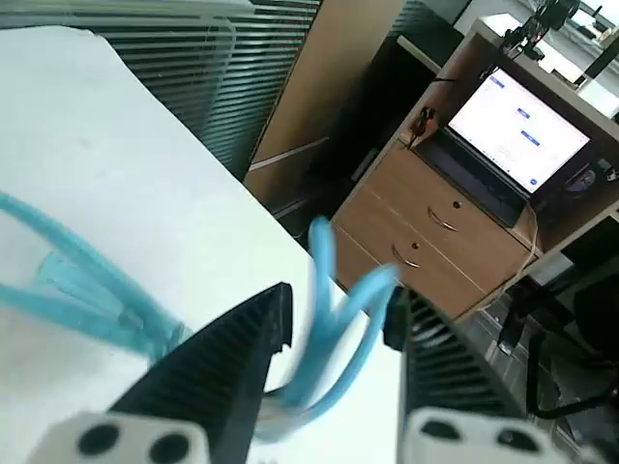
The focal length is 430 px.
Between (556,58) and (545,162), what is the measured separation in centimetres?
30.7

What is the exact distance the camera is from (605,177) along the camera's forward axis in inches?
52.25

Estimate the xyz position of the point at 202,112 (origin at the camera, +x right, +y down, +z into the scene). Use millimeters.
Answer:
(-314, -323, 1175)

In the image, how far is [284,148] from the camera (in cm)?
166.2

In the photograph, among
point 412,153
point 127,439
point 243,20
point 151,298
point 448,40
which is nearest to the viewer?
point 127,439

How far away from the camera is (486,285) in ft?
4.58

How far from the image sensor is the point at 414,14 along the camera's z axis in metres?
1.73

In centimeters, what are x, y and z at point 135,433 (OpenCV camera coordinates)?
(-3.1, 3.4, 7.3)

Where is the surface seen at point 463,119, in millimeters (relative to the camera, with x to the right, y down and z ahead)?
(479, -375, 1447)

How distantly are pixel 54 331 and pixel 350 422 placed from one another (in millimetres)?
312

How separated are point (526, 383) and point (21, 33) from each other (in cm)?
215.6

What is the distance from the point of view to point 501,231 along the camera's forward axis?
130.9 cm

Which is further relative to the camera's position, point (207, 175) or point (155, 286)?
point (207, 175)

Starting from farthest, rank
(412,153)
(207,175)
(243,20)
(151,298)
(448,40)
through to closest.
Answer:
1. (448,40)
2. (412,153)
3. (243,20)
4. (207,175)
5. (151,298)

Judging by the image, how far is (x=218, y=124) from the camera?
49.81 inches

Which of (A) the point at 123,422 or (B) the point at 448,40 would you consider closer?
(A) the point at 123,422

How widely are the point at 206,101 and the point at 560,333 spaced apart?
2129mm

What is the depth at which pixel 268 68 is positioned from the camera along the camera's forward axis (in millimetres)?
1254

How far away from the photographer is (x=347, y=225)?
159.7cm

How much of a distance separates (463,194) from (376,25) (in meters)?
0.69

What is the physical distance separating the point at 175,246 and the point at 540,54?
1058 millimetres

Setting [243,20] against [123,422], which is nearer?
[123,422]

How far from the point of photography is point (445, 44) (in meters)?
1.98
